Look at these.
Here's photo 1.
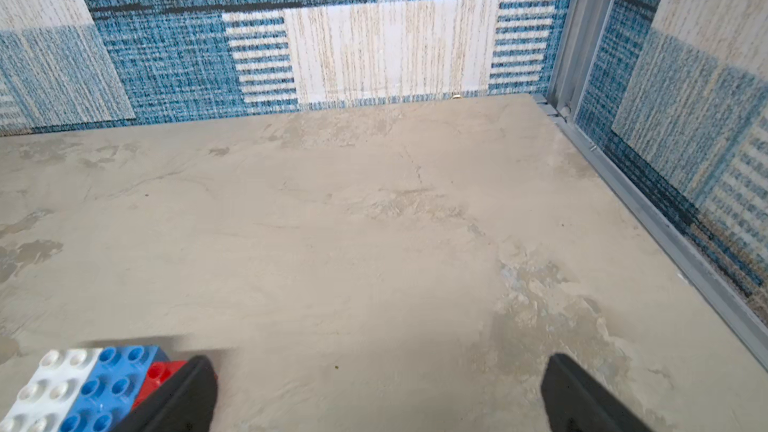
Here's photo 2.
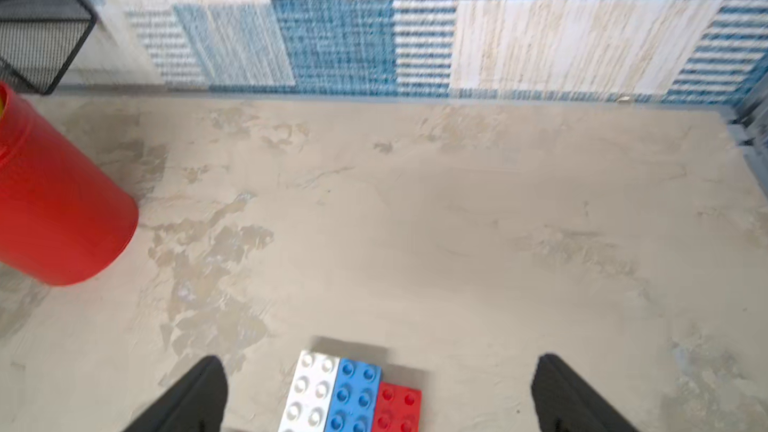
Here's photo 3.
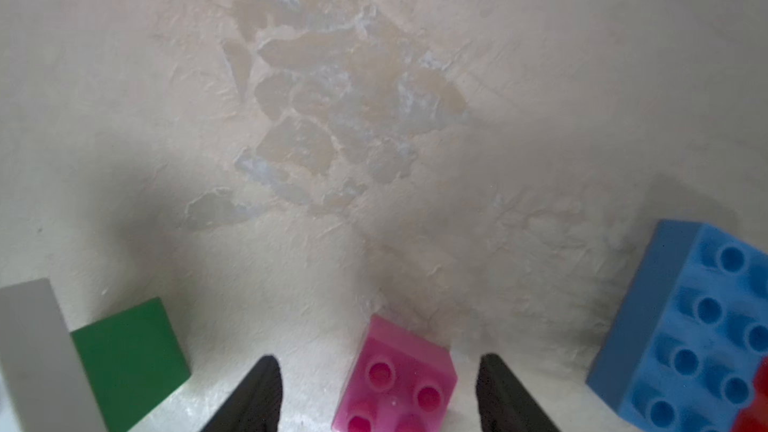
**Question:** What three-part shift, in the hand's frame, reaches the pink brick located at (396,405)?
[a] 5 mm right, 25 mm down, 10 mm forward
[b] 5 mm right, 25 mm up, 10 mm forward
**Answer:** a

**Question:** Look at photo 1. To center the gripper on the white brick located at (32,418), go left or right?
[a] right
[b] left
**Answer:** b

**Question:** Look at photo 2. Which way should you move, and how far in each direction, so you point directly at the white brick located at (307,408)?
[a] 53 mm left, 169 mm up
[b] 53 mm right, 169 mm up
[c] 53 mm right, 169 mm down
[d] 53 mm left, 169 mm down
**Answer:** d

